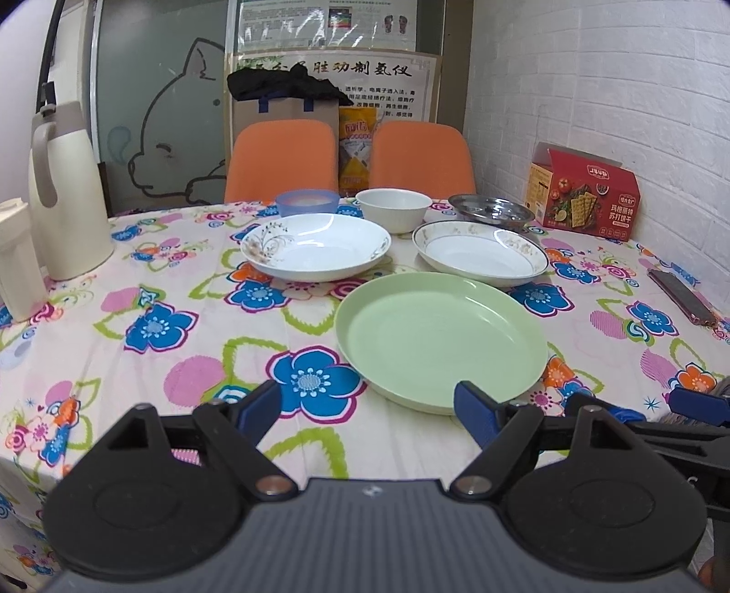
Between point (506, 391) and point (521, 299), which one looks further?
point (521, 299)

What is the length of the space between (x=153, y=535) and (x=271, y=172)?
41.86 inches

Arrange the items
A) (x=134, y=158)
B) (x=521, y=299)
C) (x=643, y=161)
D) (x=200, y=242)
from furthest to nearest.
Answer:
(x=134, y=158) > (x=643, y=161) > (x=200, y=242) > (x=521, y=299)

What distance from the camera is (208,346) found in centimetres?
26.2

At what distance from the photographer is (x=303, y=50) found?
1132 millimetres

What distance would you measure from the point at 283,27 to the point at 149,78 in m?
0.678

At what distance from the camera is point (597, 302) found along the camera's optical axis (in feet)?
1.178

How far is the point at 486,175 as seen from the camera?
1262 mm

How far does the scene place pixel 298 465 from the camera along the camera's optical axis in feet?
0.591

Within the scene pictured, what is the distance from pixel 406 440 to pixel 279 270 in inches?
7.92

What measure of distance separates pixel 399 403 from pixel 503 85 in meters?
1.257

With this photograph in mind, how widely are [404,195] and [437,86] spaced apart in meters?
1.131

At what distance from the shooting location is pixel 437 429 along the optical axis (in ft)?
0.687

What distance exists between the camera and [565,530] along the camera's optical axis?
42mm

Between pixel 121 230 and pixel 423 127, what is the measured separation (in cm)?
94.6

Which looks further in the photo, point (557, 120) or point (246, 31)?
point (246, 31)

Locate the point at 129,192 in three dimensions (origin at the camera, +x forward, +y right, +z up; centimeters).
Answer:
(133.2, -126.6, 56.9)

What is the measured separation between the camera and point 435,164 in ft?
3.461

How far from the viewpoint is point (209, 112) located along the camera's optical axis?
1.236 meters

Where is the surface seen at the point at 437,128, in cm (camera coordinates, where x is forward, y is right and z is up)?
(103.6, 20.7, 59.5)

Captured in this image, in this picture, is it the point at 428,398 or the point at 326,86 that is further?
the point at 326,86

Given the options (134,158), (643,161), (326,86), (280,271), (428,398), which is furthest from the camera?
(134,158)

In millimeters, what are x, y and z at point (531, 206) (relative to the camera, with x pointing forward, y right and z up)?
(638, 324, 201)
